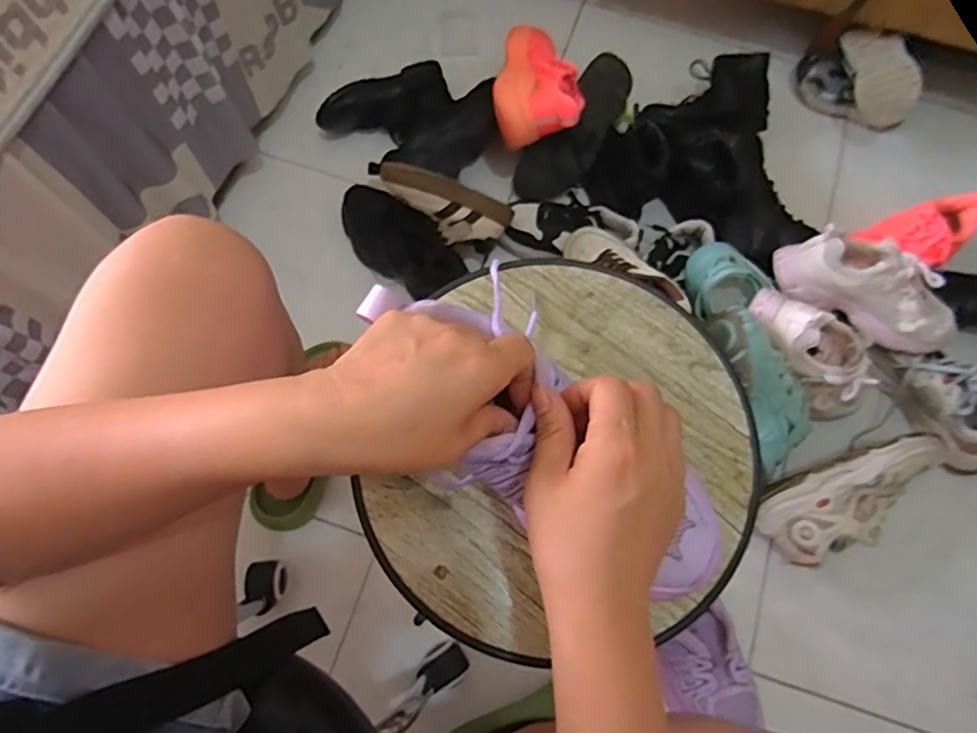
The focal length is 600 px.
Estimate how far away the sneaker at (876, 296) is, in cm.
78.1
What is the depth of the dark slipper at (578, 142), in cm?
91.2
